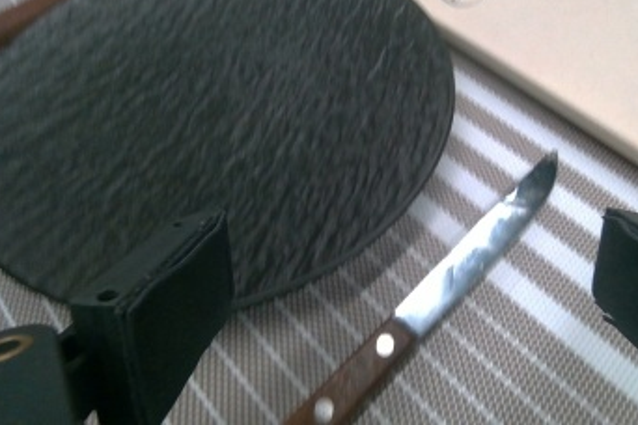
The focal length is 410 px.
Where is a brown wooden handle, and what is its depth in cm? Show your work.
Pixel: (332, 405)
Edge pixels: (340, 368), (368, 396)
Apparent size = √((368 − 340)² + (396 − 368)²) = 40 px
Physical size ≈ 1.3 cm
Distance from the camera = focal length × physical size ÷ apparent size = 410 × 1.3 ÷ 40 = 13.3 cm
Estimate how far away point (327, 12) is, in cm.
21.2
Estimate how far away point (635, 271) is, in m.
0.082
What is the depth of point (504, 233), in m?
0.165
